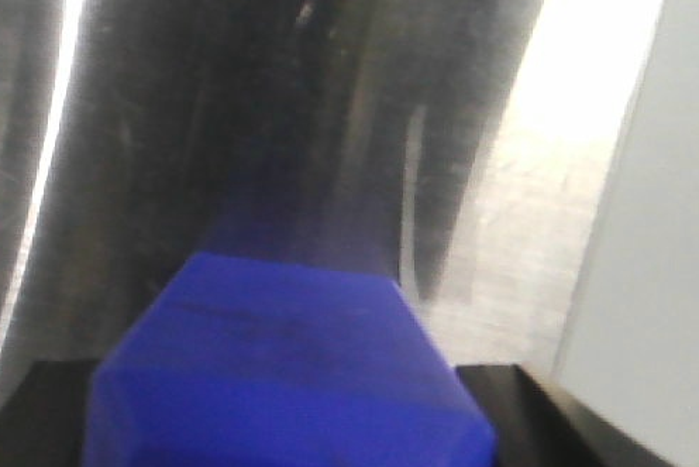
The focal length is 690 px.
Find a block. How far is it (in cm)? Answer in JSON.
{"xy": [288, 363], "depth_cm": 8.1}
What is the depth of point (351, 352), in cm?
8.8
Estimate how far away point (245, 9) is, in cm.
13.1
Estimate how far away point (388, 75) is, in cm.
13.2
